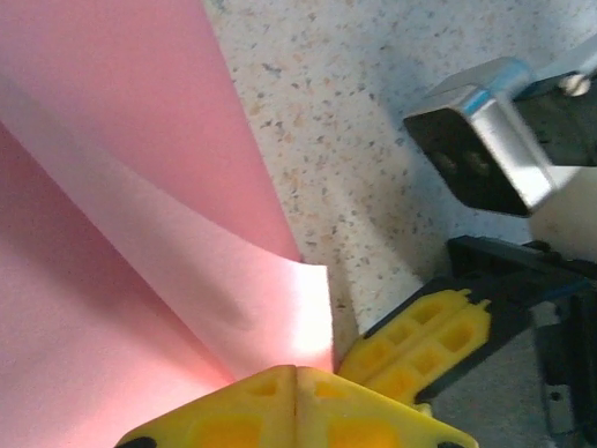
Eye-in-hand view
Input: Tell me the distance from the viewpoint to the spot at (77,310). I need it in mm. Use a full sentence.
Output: The spot at (77,310) has a depth from the camera of 107 millimeters.
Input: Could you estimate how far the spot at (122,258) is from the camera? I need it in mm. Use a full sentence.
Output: From the viewpoint of this photo, the spot at (122,258) is 112 millimeters away.
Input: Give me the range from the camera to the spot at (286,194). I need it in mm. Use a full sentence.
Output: The camera sees the spot at (286,194) at a depth of 141 millimeters.
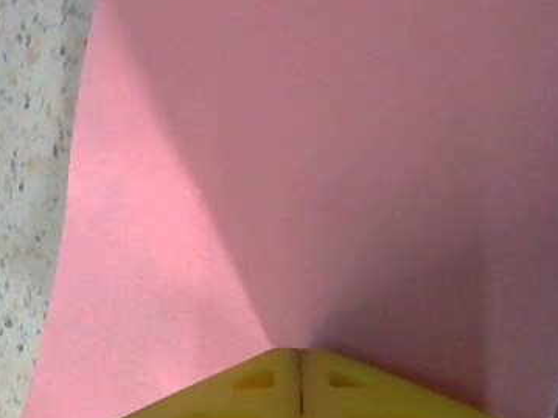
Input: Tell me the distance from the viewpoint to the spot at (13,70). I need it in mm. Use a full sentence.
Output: The spot at (13,70) has a depth from the camera of 151 millimeters.
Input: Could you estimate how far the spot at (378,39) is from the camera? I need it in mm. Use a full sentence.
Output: From the viewpoint of this photo, the spot at (378,39) is 82 millimeters away.
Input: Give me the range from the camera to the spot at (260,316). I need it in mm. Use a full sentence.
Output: The camera sees the spot at (260,316) at a depth of 102 millimeters.
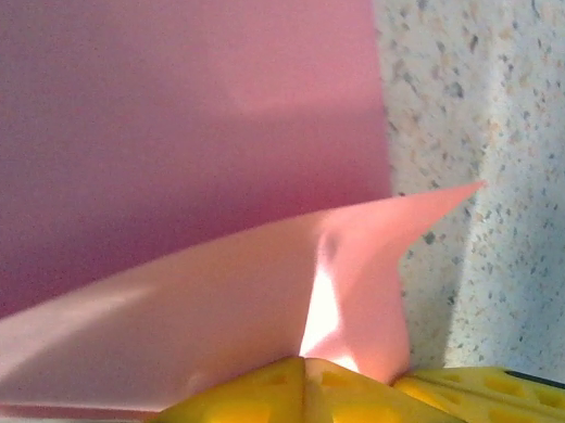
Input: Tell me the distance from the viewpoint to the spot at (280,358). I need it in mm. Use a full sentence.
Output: The spot at (280,358) has a depth from the camera of 89 millimeters.
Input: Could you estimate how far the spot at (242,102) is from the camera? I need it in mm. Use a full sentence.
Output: From the viewpoint of this photo, the spot at (242,102) is 72 millimeters away.
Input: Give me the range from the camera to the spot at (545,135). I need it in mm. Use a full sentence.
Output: The camera sees the spot at (545,135) at a depth of 128 millimeters.
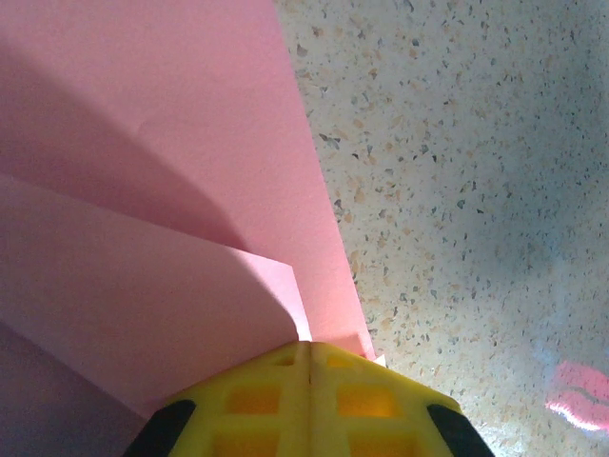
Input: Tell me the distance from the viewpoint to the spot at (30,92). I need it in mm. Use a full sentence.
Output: The spot at (30,92) has a depth from the camera of 60 millimeters.
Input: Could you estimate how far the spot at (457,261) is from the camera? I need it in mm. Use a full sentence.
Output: From the viewpoint of this photo, the spot at (457,261) is 129 millimeters away.
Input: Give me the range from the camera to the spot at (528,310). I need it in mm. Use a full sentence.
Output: The camera sees the spot at (528,310) at a depth of 160 millimeters.
